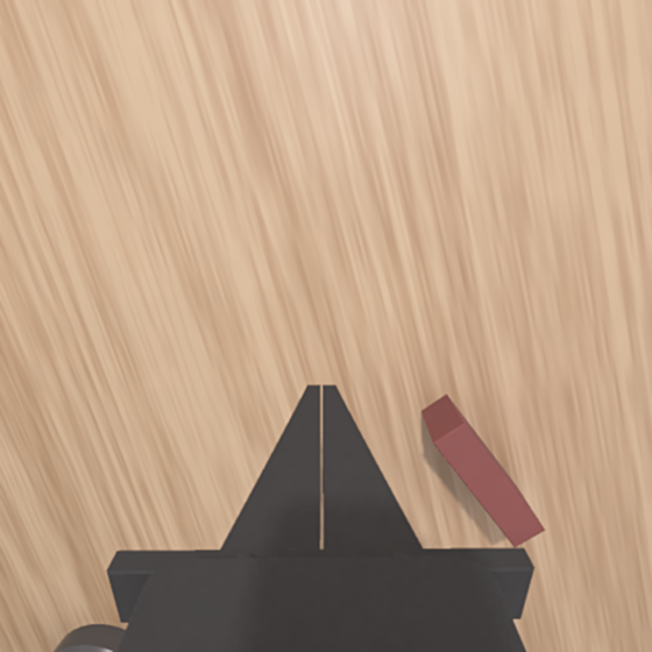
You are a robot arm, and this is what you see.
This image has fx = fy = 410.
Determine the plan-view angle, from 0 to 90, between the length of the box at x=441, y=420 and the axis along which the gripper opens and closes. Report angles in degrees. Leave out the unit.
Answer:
52
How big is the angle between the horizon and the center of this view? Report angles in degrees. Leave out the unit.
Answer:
78
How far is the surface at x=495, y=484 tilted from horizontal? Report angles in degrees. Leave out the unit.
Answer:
0
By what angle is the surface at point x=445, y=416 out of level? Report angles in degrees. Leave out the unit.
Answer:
90
